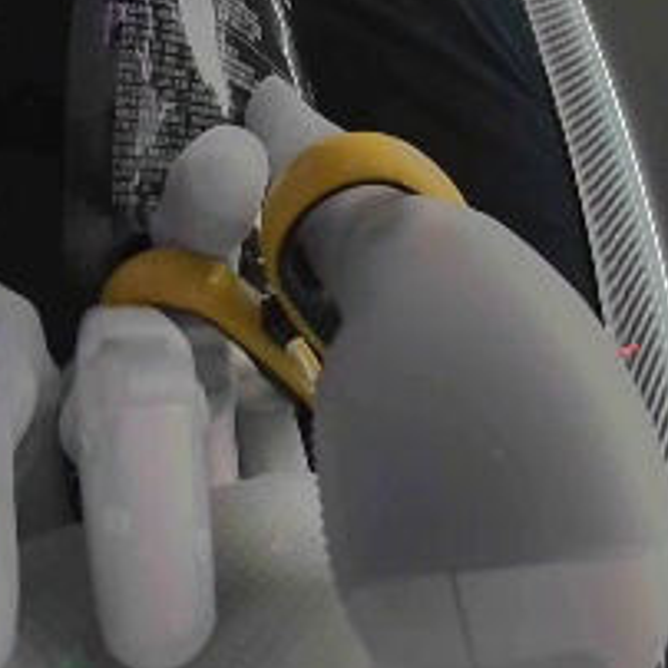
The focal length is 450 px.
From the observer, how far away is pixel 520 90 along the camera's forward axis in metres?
1.29

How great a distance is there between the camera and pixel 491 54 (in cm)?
123.3

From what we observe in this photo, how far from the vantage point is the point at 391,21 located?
1.00 m

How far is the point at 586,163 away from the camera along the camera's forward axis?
1314 millimetres

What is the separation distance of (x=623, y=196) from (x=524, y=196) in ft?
1.27

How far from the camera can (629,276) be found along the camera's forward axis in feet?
3.97

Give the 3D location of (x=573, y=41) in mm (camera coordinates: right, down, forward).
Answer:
(869, -804, 1312)

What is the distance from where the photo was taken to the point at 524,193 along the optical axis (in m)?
1.17

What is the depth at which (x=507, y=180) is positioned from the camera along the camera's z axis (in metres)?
1.14

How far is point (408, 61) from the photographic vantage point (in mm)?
1001

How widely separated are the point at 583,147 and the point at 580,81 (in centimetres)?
19.3

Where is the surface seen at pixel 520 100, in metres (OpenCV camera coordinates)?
(0.607, -0.581, 1.273)
